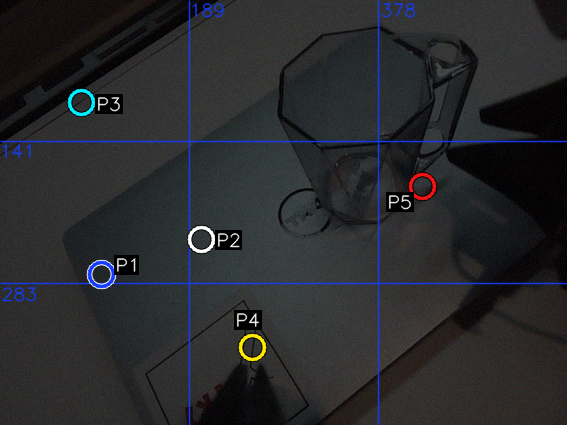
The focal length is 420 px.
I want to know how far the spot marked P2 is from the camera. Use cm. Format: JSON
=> {"value_cm": 30.9}
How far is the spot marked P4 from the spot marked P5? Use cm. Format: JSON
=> {"value_cm": 15.7}
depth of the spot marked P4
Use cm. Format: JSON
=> {"value_cm": 26.6}
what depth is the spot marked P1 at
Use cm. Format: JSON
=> {"value_cm": 31.3}
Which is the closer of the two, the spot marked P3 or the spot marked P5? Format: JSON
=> {"value": "spot marked P5"}
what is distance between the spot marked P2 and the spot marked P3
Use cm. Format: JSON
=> {"value_cm": 23.8}
